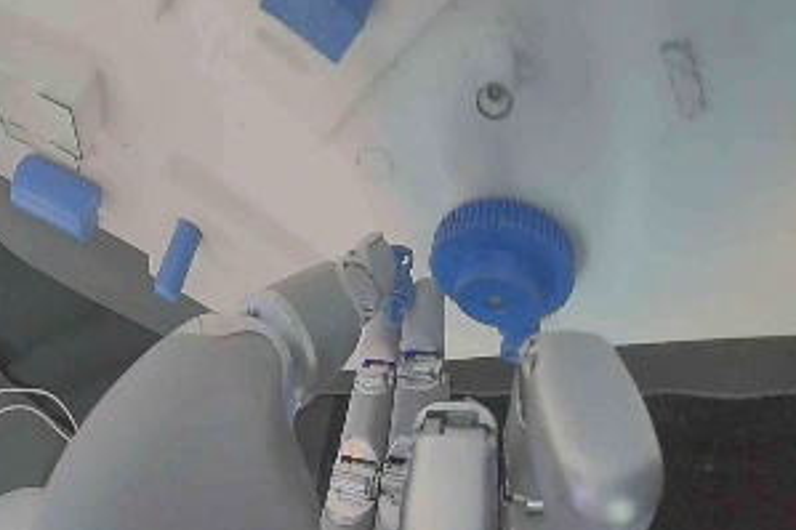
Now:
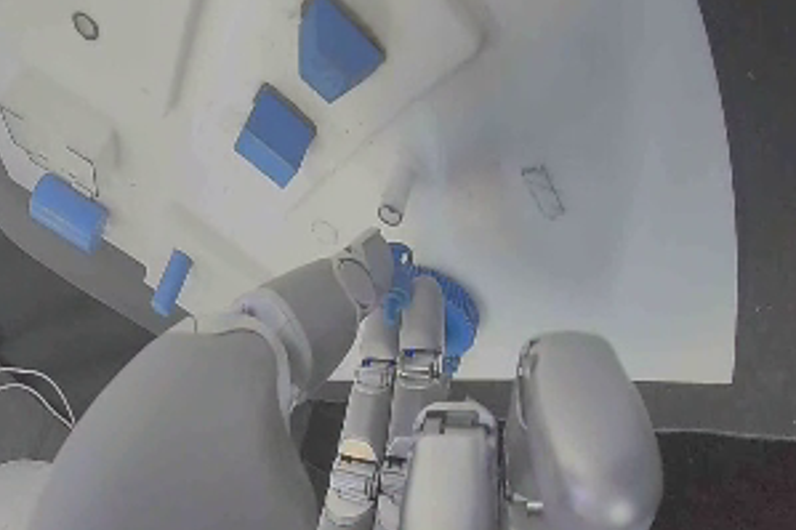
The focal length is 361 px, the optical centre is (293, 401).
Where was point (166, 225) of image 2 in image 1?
[168, 190]
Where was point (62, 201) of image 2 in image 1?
[46, 181]
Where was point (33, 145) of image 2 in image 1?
[5, 109]
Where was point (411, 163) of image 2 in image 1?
[512, 38]
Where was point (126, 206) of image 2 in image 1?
[121, 179]
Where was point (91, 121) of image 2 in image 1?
[68, 58]
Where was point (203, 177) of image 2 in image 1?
[212, 106]
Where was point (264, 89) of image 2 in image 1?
out of view
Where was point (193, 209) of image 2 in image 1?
[199, 159]
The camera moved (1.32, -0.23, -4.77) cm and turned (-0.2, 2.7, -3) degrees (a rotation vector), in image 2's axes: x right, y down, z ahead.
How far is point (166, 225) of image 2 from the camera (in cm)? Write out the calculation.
Same point in image 1: (168, 190)
Lens distortion: too large to triangulate
Depth ≈ 22.7 cm
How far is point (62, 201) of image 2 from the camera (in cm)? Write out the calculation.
Same point in image 1: (46, 181)
Lens distortion: too large to triangulate
Depth ≈ 23.3 cm
